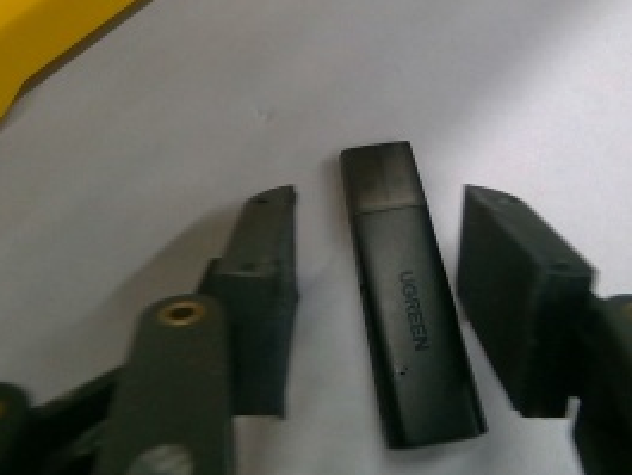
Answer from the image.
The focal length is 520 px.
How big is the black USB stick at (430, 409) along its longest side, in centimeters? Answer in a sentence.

The physical length of the black USB stick at (430, 409) comes to roughly 6.1 cm.

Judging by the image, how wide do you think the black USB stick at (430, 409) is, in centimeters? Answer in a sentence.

The black USB stick at (430, 409) measures 1.7 cm across.

